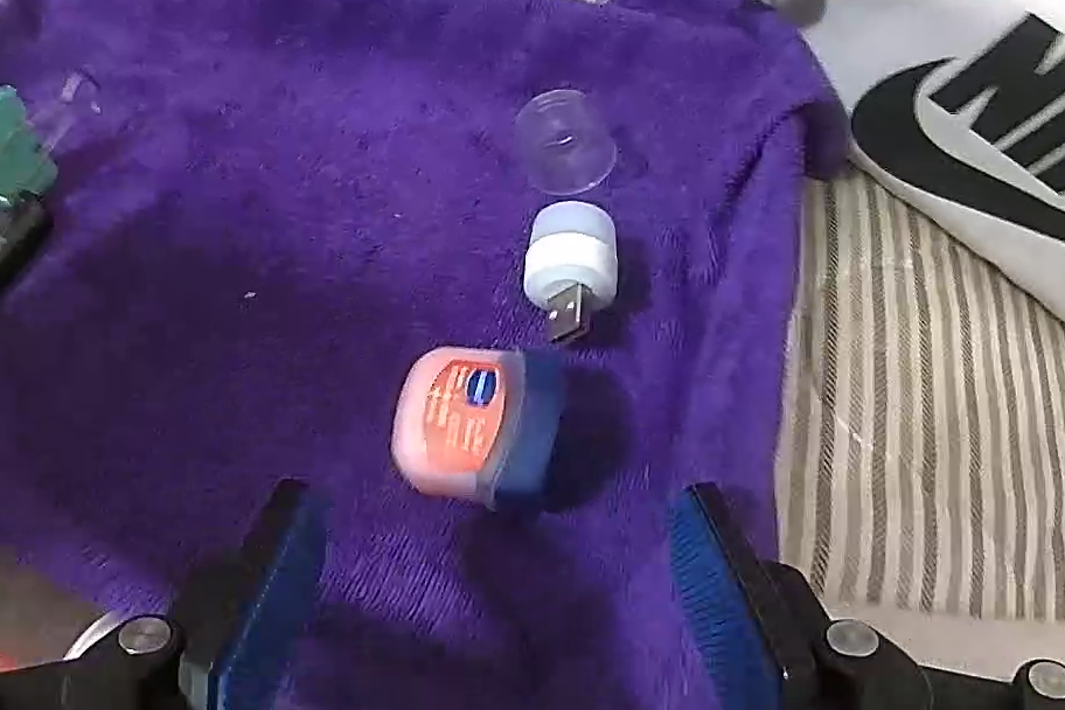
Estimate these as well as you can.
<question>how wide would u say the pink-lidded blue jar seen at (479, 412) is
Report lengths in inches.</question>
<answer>1.4</answer>
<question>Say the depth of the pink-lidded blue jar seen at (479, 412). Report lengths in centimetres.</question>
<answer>15.0</answer>
